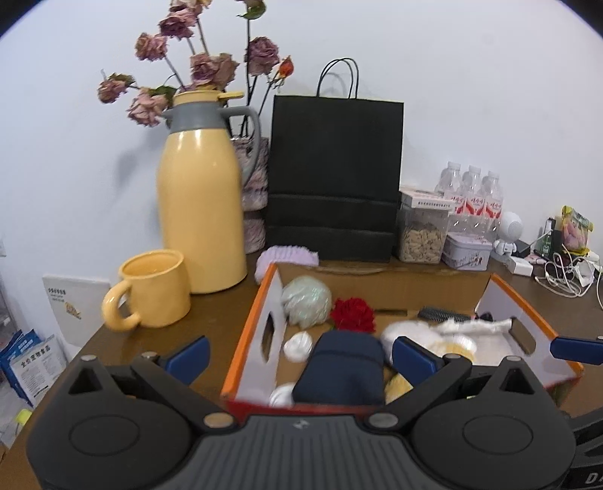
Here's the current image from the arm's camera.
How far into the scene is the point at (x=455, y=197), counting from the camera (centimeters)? 56.0 cm
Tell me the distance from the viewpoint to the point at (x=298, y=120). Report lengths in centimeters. 46.9 cm
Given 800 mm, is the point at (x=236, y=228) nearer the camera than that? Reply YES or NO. YES
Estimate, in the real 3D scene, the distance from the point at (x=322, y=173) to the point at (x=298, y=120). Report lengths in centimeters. 11.4 cm
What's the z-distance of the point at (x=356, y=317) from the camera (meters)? 0.327 m
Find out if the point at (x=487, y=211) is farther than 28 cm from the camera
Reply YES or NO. YES
